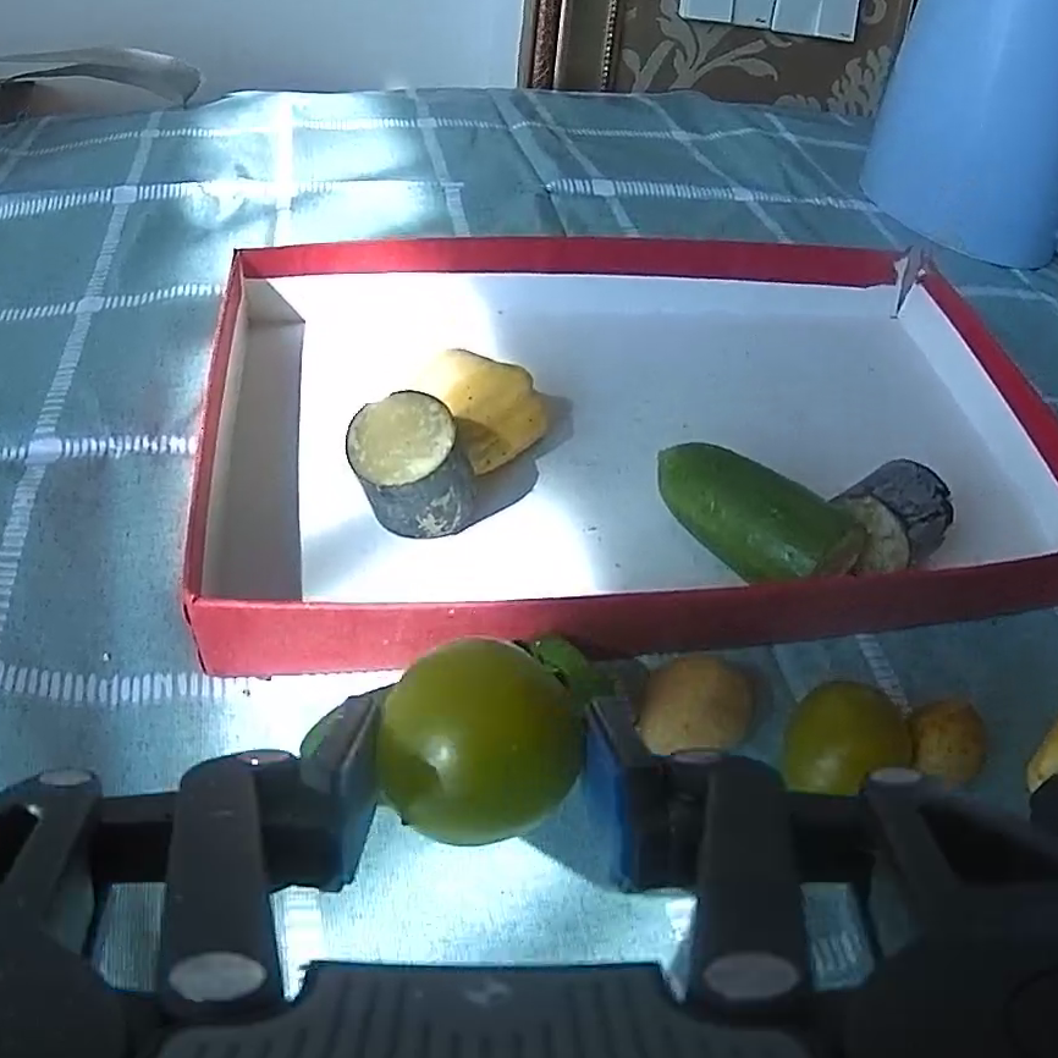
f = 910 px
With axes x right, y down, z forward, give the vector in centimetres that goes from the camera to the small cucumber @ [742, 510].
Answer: (7.8, 0.5, 26.9)
